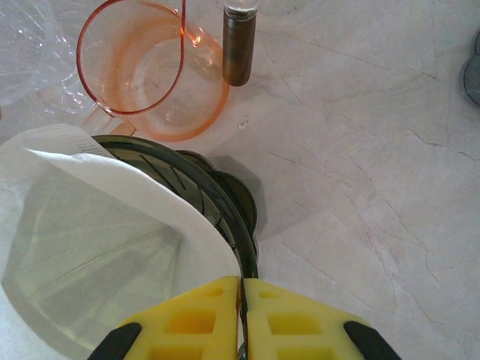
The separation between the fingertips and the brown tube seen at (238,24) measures 15 centimetres.
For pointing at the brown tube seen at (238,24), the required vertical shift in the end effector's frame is up.
